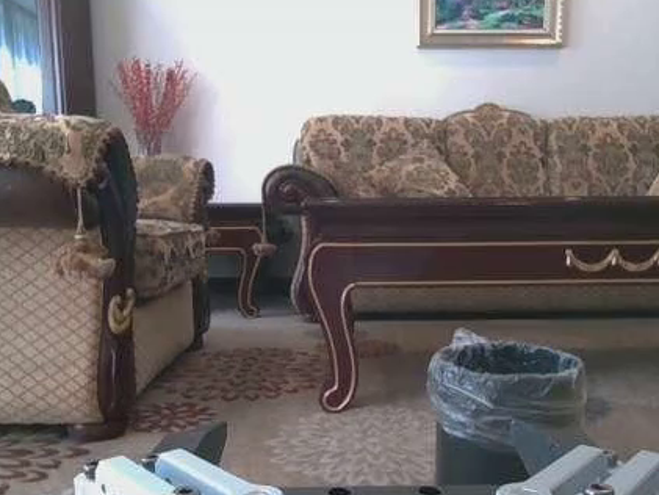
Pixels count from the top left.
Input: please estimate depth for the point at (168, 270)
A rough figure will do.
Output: 155 centimetres
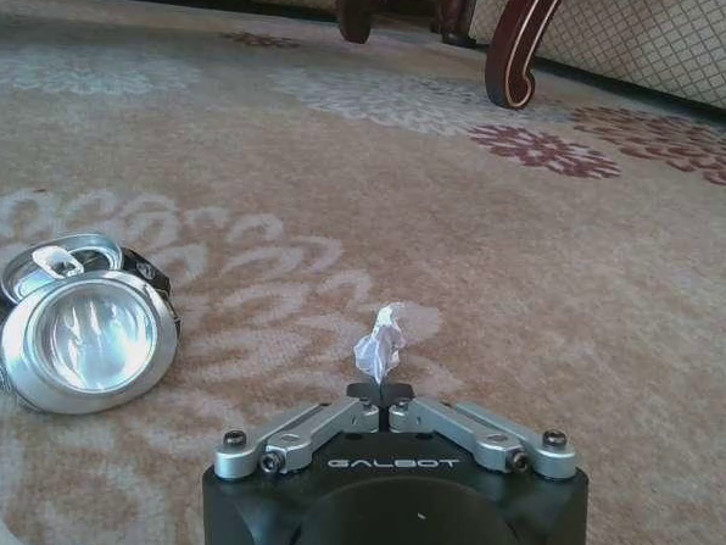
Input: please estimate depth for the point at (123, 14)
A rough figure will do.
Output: 122 centimetres
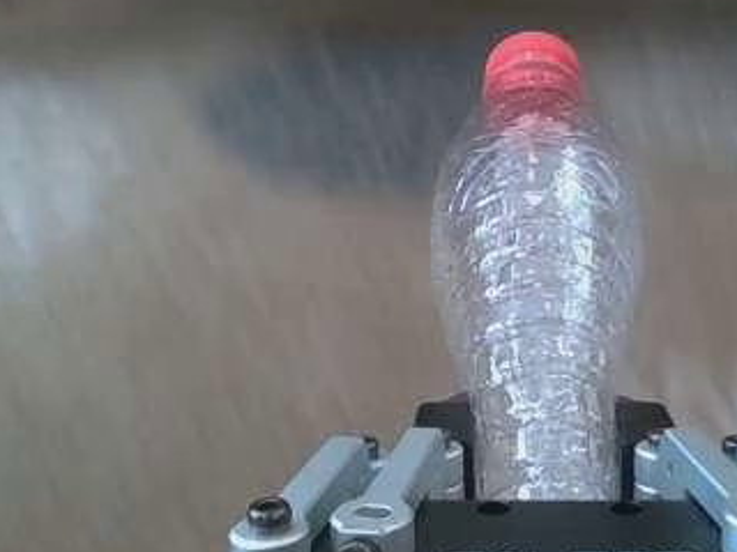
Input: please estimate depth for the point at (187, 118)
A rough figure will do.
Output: 82 centimetres
